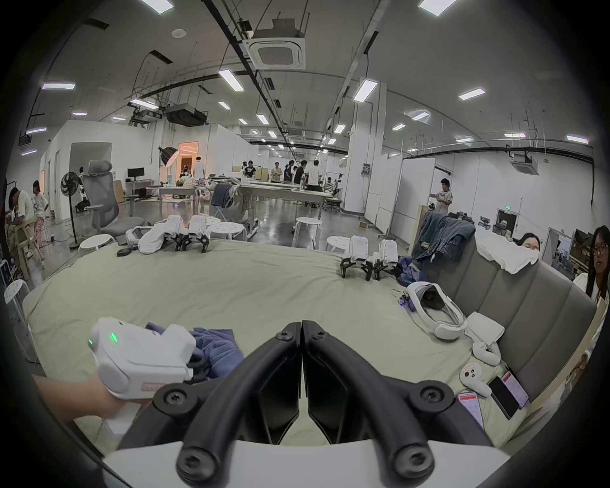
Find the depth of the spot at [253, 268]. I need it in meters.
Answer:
I'd say 0.782m.
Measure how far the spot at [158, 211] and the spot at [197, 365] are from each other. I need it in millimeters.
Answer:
Roughly 5415mm in a straight line.
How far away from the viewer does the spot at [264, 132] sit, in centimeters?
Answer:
It's about 657.4cm away.
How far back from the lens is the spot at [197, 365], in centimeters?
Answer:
24.3cm or so.
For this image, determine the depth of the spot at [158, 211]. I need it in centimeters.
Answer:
386.8cm or so.
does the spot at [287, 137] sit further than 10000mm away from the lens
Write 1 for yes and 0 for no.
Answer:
0
